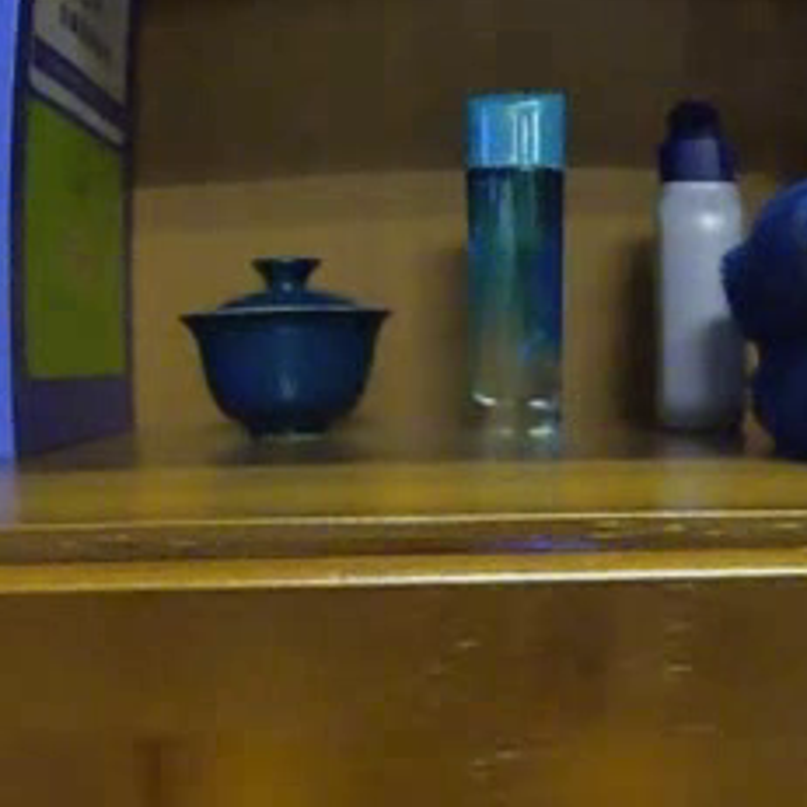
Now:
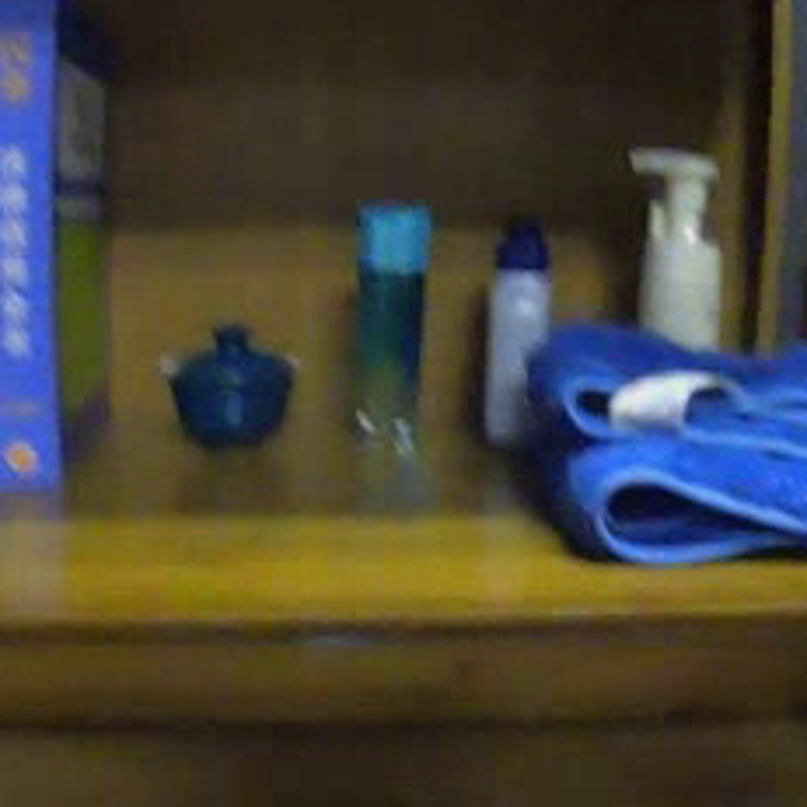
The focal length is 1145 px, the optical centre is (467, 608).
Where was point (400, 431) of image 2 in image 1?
[535, 409]
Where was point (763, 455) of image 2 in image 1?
out of view
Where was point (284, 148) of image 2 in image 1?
[364, 70]
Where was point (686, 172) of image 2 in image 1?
out of view
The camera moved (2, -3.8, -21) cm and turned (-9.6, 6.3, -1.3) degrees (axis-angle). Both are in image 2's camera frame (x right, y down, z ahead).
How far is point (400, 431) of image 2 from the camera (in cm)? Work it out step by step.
Same point in image 1: (535, 409)
Lens distortion: too large to triangulate
Depth by eye ≈ 59.3 cm
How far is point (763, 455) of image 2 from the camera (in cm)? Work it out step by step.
Same point in image 1: out of view, so can't triangulate
Depth by eye ≈ 40.6 cm
